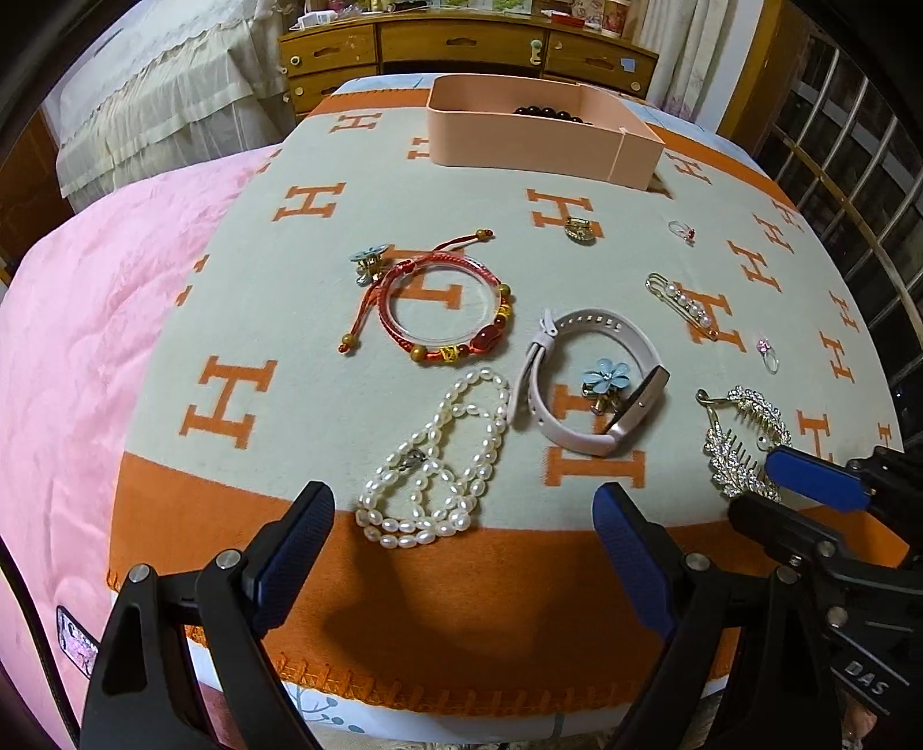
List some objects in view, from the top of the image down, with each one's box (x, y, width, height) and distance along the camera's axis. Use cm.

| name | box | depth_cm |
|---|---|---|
| pink plastic box | [427, 74, 237, 116] | 18.8 |
| ring | [668, 220, 27, 26] | 20.7 |
| pearl safety pin brooch | [339, 229, 173, 134] | 14.9 |
| blue flower hair clip | [349, 245, 41, 42] | 16.8 |
| pearl safety pin brooch | [646, 273, 72, 68] | 17.5 |
| pink smart watch band | [511, 309, 159, 147] | 12.2 |
| blue flower hair clip | [582, 358, 48, 57] | 13.8 |
| white pearl necklace | [355, 367, 155, 182] | 13.7 |
| pearl safety pin brooch | [696, 385, 95, 117] | 13.1 |

